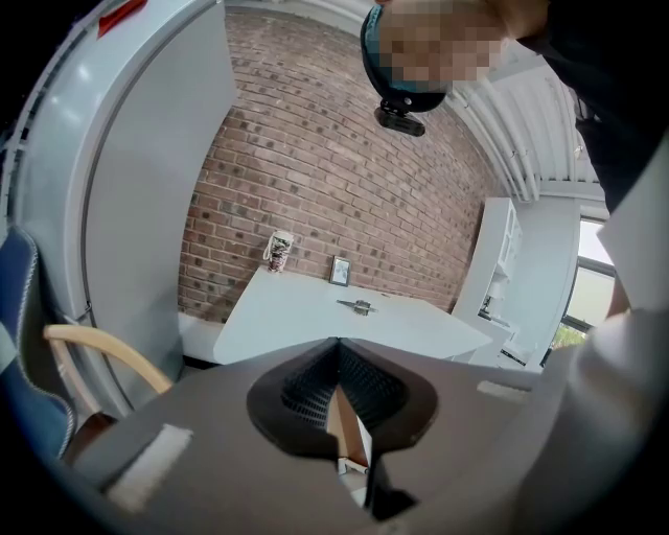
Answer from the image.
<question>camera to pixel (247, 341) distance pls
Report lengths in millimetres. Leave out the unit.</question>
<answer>246</answer>
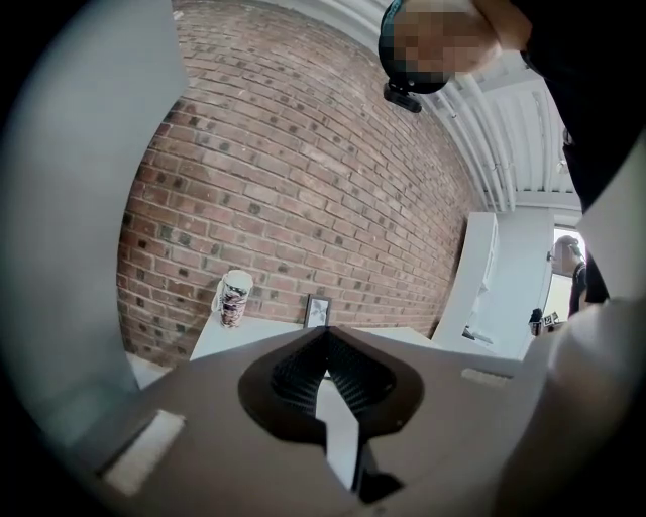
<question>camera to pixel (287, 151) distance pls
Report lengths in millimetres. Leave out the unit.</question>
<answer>487</answer>
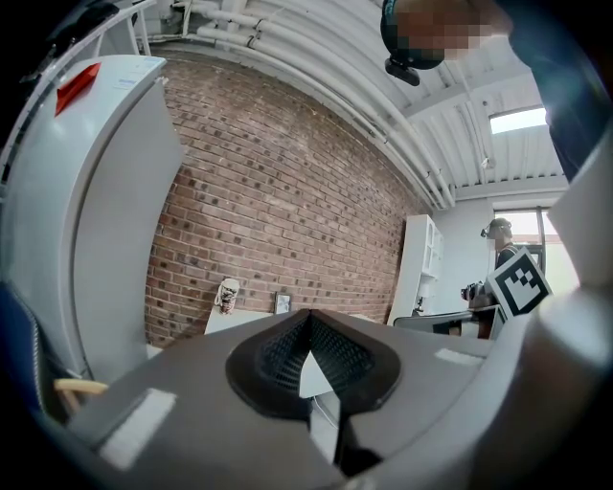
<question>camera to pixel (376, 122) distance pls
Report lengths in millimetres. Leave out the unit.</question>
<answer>1056</answer>
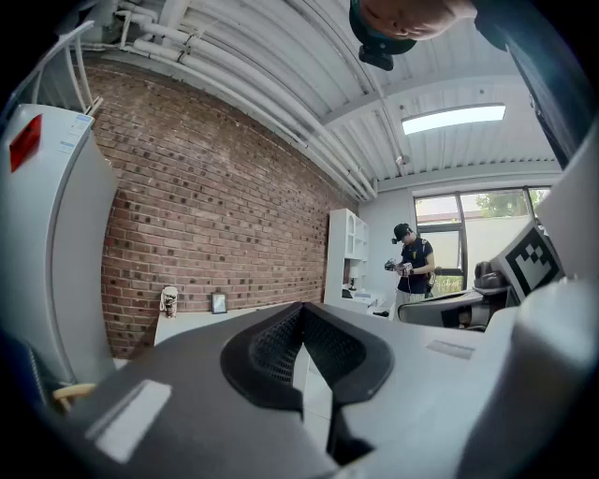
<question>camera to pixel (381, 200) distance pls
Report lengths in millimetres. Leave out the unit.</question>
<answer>2529</answer>
